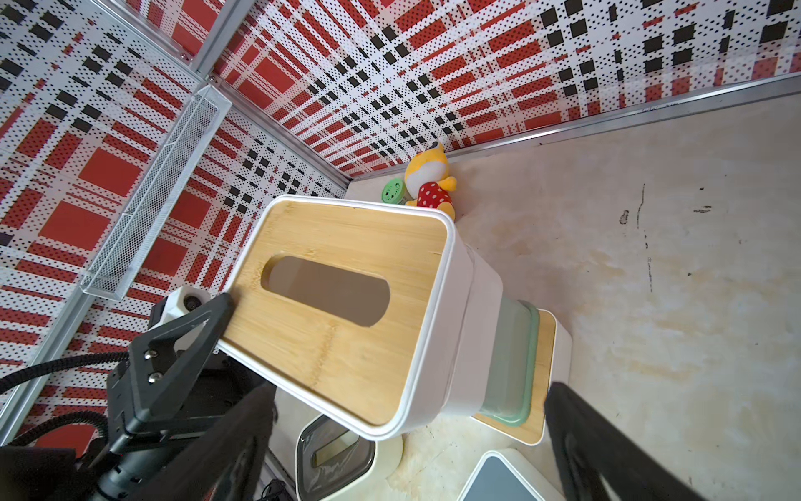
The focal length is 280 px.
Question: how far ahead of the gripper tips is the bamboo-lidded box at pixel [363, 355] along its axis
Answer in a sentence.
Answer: The fingertips would draw even with the bamboo-lidded box at pixel [363, 355] after a forward move of 5.8 cm.

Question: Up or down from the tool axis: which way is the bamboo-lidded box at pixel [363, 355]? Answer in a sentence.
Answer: To aim directly at the bamboo-lidded box at pixel [363, 355], the end effector must shift, in its own frame, down.

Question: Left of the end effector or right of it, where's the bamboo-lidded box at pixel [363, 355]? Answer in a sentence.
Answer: Relative to the gripper, the bamboo-lidded box at pixel [363, 355] is on the left.

